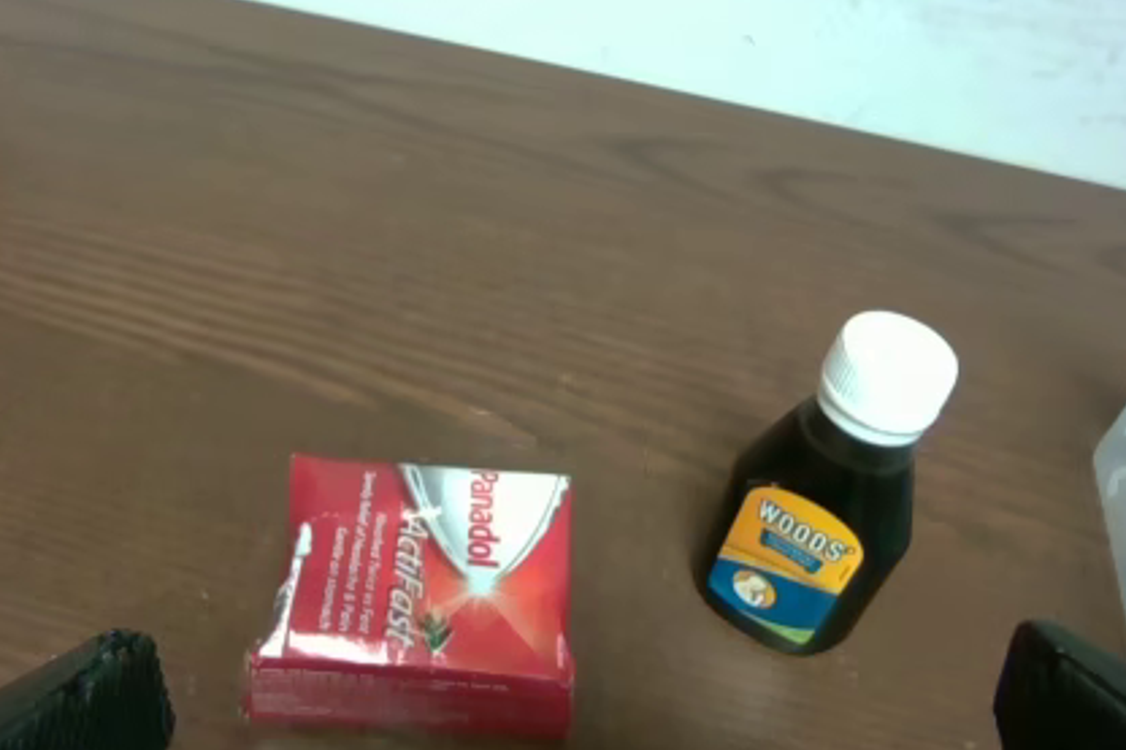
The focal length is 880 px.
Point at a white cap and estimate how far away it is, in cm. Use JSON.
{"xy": [889, 375], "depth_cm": 21.4}
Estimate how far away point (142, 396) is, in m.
0.320
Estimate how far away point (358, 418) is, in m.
0.328
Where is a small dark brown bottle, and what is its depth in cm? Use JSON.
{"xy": [810, 540], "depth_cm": 24.5}
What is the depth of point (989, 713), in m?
0.274
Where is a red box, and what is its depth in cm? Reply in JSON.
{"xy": [420, 613], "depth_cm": 23.4}
